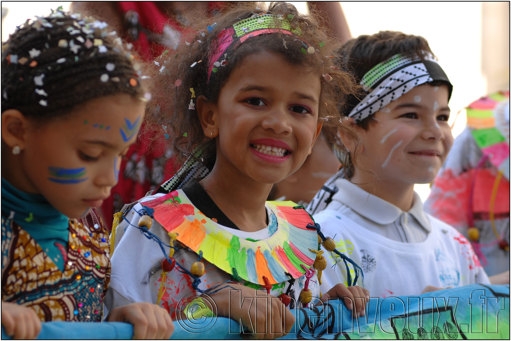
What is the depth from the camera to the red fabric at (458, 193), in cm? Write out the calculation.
Edge pixels: (423, 204), (509, 204)
Physical size across the line of sight ≈ 12.4 cm
Apparent size = 509 − 423 = 86 px
Focal length ≈ 1790 px
Distance = focal length × physical size ÷ apparent size = 1790 × 12.4 ÷ 86 = 258.1 cm
